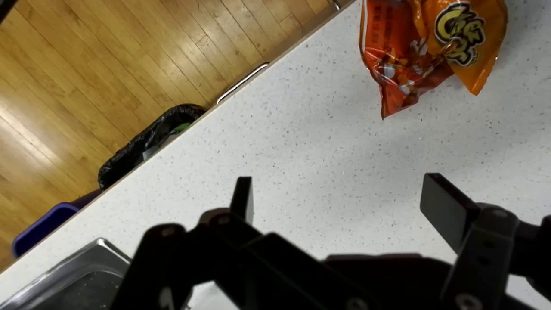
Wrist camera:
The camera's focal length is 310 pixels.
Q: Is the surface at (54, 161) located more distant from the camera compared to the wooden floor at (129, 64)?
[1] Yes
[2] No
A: 1
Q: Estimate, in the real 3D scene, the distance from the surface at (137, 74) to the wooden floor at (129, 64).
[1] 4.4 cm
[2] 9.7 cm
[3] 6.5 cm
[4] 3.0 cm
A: 1
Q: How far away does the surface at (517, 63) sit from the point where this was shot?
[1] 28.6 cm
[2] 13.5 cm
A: 1
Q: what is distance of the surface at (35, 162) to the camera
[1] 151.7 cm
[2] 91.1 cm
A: 1
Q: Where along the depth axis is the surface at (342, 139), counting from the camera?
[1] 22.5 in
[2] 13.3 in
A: 2
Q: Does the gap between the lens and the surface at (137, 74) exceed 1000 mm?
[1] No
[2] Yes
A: 2
